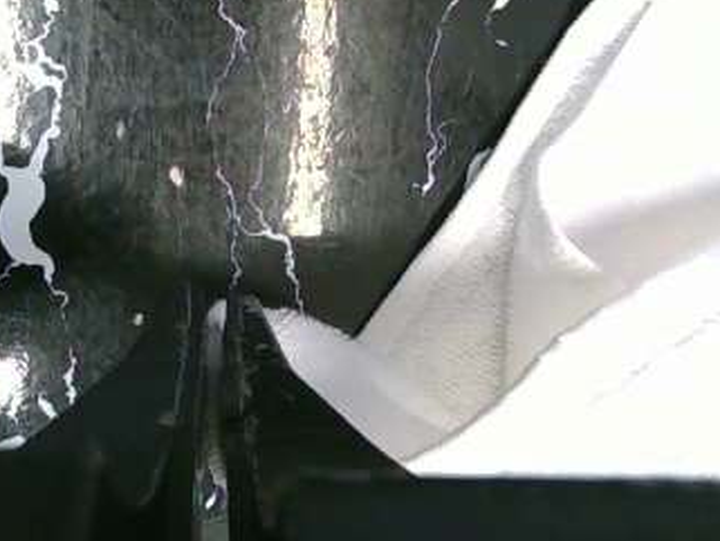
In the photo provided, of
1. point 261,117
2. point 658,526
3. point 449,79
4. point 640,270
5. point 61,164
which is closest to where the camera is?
point 658,526

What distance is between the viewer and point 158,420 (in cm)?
8.9

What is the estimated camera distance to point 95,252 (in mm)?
164

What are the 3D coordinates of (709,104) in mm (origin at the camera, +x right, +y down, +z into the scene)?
(90, -44, 239)

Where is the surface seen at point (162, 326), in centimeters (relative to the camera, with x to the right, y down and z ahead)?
(-2.8, 0.8, 12.3)

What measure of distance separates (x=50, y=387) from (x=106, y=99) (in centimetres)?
5.7

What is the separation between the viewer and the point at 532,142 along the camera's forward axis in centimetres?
21.3

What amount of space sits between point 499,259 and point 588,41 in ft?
0.184

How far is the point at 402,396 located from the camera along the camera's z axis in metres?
0.207

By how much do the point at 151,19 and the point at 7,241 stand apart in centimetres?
4.9

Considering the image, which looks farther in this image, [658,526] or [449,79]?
[449,79]

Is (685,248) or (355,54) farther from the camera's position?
(685,248)

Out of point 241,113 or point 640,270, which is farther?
point 640,270

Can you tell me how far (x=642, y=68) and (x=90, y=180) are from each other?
13.9 centimetres

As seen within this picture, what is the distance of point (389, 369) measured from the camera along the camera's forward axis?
0.208 m

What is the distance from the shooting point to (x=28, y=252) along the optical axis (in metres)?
0.156

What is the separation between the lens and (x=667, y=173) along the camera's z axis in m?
0.236

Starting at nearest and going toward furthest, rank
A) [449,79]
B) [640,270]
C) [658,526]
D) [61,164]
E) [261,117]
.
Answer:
[658,526] < [61,164] < [261,117] < [449,79] < [640,270]

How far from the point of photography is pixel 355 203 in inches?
7.68

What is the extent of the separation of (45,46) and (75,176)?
2.5cm

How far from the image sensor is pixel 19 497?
0.034 meters

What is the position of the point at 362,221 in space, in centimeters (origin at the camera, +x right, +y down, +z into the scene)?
(0.0, -1.1, 19.7)

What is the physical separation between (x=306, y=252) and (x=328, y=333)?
20 mm
